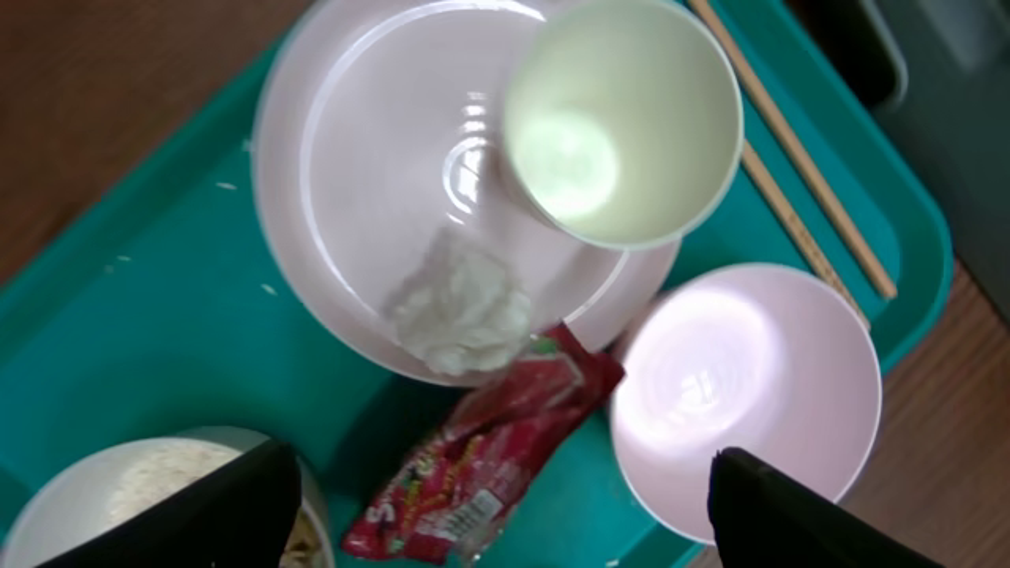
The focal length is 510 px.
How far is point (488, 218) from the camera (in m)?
0.239
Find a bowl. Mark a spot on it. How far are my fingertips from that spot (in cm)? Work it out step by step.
Where the fingertips would meet: pixel (503, 466), depth ~ 9.5 cm
Bowl: pixel (748, 355), depth ~ 26.1 cm
Forward = object depth - fingertip depth = 26.1 - 9.5 = 16.6 cm
Right of the fingertips ~ 12.4 cm
Down from the fingertips ~ 0.2 cm
Distance = sqrt(forward**2 + right**2 + down**2) = sqrt(16.6**2 + 12.4**2 + 0.2**2) = 20.7 cm
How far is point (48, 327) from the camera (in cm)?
22.4
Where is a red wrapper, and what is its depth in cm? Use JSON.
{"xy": [439, 510], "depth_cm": 22.5}
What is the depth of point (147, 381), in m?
0.230
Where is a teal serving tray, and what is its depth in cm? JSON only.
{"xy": [163, 340], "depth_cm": 23.0}
